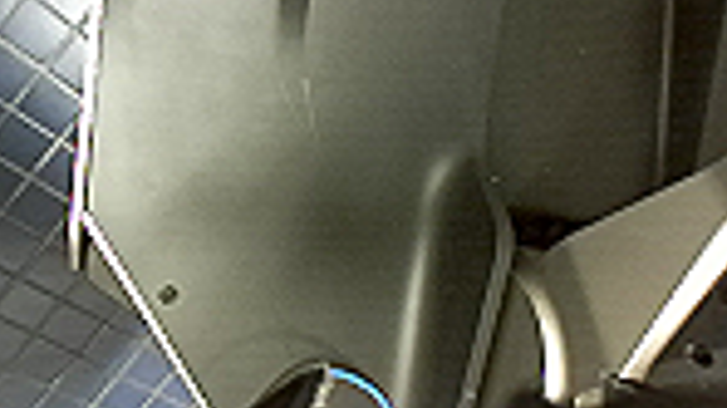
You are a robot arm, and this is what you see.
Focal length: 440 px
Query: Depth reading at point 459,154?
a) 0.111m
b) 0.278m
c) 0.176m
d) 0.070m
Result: b)
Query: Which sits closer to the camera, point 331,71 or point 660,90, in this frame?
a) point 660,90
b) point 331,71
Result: b)
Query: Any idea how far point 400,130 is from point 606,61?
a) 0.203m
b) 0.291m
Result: a)
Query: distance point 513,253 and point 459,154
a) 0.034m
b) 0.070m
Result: b)
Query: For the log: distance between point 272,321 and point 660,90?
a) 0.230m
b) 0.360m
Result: b)
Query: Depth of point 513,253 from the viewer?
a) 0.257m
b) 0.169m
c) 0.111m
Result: a)
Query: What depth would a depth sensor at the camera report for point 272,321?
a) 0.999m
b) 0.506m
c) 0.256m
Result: c)
